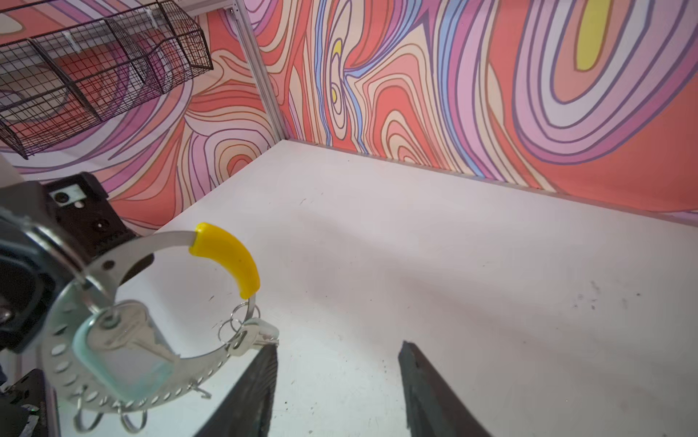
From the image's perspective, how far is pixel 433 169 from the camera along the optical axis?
0.560 meters

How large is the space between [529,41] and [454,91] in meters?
0.121

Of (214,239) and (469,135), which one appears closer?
(214,239)

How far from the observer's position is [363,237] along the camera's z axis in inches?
17.94

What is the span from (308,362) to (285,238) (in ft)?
0.770

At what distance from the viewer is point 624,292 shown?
0.298 meters

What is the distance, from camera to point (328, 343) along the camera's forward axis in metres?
0.336

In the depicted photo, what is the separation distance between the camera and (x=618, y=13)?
30.3 centimetres

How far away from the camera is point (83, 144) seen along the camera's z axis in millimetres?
532

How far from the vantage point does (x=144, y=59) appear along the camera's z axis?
1.740ft

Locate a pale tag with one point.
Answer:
(135, 370)

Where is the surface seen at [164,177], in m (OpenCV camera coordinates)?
(-0.460, -0.101, 0.661)

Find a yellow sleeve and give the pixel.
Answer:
[226, 253]

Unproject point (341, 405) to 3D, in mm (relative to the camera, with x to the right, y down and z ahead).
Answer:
(9, 204, 283)

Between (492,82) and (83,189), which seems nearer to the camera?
(83,189)

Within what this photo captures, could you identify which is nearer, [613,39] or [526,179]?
[613,39]

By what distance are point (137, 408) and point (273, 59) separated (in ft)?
2.623

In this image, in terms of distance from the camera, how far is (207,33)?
0.645m

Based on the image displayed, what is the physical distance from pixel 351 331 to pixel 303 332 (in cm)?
7.2
